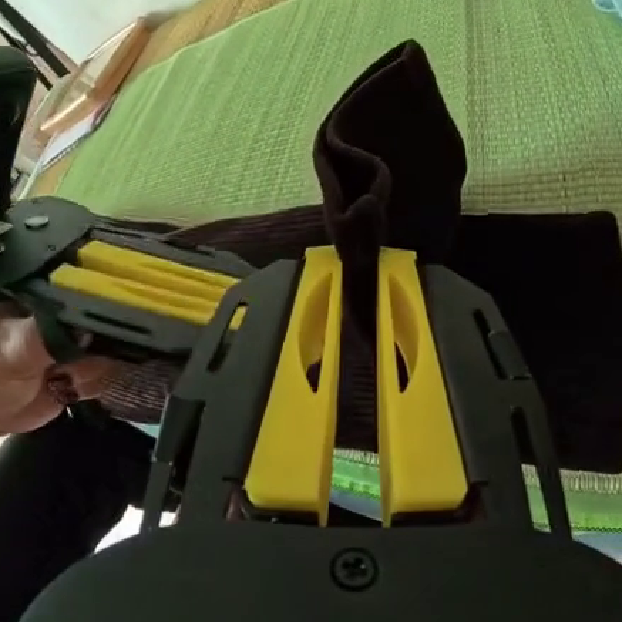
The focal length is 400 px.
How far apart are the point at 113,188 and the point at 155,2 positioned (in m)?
0.884

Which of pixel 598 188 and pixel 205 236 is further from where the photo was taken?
pixel 205 236

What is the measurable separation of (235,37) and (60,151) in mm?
787

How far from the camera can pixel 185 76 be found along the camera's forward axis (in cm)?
85.8

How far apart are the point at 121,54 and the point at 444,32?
44.98 inches

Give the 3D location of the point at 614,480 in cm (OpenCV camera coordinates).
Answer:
(24.6, 15.1, 25.9)

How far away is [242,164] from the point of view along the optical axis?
60.3cm

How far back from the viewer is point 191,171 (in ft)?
2.200

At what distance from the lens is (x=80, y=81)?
122.8 cm

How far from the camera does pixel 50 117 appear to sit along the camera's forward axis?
1.235m

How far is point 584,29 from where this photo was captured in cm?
39.3

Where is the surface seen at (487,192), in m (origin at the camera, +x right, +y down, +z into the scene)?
(0.196, -0.130, 0.403)

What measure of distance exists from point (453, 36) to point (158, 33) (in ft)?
3.772

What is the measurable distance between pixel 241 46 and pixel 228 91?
17.1 centimetres

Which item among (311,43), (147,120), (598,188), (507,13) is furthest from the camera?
(147,120)

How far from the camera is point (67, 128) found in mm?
1228

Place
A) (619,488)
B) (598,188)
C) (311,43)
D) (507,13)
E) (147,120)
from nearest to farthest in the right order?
(619,488) → (598,188) → (507,13) → (311,43) → (147,120)

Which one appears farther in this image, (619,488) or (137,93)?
(137,93)

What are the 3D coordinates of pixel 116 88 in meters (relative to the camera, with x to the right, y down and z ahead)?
(-0.669, -0.707, 1.115)

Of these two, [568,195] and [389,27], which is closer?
[568,195]

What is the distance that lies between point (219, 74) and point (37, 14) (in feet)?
4.252

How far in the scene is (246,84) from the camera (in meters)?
0.694

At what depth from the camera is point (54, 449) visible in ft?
2.036
